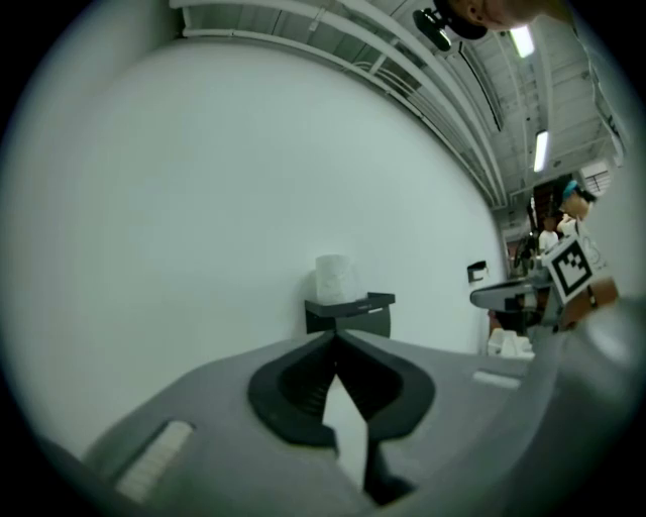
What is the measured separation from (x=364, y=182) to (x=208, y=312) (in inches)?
24.09

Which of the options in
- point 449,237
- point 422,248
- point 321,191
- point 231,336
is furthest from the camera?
point 449,237

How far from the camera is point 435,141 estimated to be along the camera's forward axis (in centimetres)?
113.8

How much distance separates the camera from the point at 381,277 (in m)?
0.487

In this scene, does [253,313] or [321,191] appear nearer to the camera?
[253,313]

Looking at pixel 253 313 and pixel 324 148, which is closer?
pixel 253 313

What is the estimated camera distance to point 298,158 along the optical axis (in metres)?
0.417

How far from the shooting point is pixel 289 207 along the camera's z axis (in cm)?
37.7

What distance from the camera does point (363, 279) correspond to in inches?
17.82

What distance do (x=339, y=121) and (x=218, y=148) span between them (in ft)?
1.722

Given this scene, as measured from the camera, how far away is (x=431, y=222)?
0.700m

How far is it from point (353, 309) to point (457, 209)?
1.279 meters

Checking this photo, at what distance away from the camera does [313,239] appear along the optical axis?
0.394 metres

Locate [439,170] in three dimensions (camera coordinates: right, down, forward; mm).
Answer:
(896, -689, 955)

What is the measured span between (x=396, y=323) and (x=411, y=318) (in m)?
0.090

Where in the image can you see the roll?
[334, 276]

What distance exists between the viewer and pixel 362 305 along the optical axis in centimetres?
30.9

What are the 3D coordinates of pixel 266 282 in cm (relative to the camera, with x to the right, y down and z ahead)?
(-13.3, 5.7, 32.1)
